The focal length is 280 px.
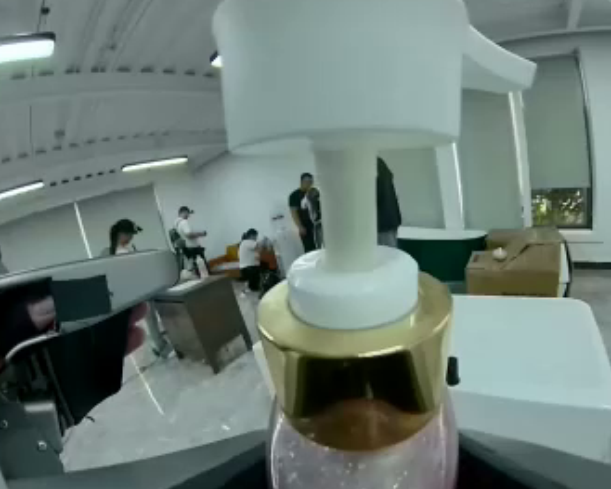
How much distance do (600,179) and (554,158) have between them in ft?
1.86

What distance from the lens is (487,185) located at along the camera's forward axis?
2913 mm

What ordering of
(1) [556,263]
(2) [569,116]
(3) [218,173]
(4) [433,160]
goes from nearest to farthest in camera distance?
1. (1) [556,263]
2. (2) [569,116]
3. (4) [433,160]
4. (3) [218,173]

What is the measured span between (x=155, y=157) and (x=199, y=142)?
2.847ft

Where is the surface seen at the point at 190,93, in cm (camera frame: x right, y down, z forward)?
(-126.9, -161.3, 293.6)

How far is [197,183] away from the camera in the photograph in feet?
21.60

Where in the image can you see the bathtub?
(533,352)

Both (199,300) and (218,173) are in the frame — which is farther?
(218,173)

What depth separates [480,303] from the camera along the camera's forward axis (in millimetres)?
1107

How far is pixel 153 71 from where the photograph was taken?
101.11 inches

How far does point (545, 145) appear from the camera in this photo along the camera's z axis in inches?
93.58

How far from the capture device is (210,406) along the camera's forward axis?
1793 millimetres

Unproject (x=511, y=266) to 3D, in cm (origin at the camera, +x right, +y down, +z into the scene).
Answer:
(150.6, 12.0, 170.6)

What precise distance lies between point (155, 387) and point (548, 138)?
4689 mm

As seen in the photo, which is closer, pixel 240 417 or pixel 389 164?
pixel 240 417

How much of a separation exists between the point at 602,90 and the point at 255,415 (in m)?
4.31

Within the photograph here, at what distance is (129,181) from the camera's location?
18.385 feet

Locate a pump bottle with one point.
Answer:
[359,436]

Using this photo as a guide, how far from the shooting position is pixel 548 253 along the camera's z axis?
1.52m
